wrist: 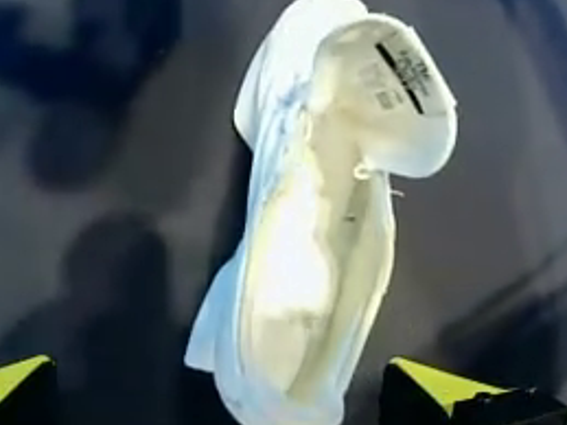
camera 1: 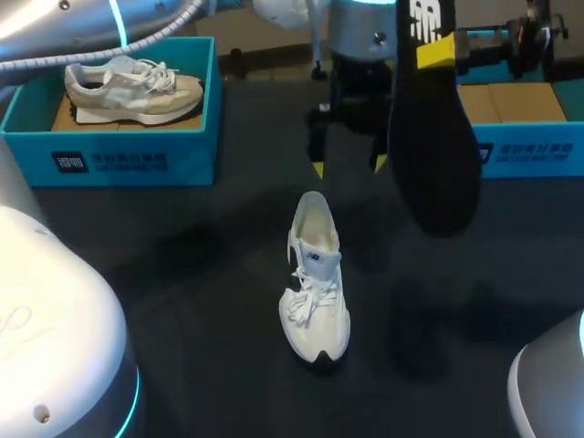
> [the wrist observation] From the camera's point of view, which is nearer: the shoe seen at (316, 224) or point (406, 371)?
Point (406, 371)
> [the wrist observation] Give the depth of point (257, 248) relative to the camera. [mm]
213 mm
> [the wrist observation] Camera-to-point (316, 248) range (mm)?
294 mm
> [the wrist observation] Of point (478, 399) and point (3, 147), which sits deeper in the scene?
Point (3, 147)
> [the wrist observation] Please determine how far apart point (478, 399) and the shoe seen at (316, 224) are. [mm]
217 mm
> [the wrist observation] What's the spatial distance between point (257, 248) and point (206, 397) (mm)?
138 mm
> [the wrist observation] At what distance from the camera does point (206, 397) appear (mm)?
291 mm
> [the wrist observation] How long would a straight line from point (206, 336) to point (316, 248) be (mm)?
88 mm
